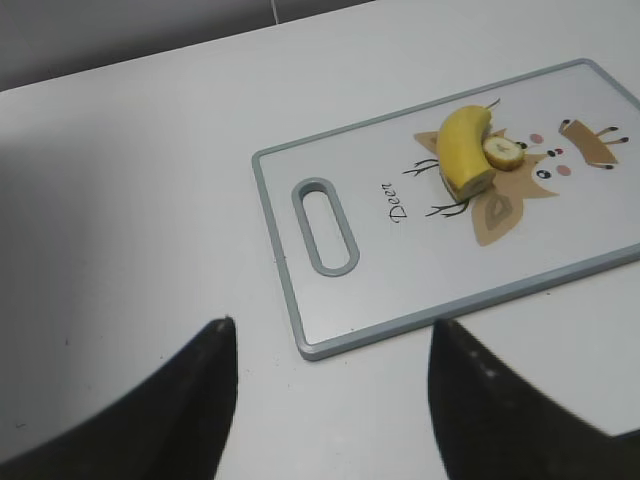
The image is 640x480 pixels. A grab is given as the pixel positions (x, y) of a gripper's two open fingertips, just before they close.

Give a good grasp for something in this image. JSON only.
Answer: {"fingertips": [[422, 156], [492, 157]]}

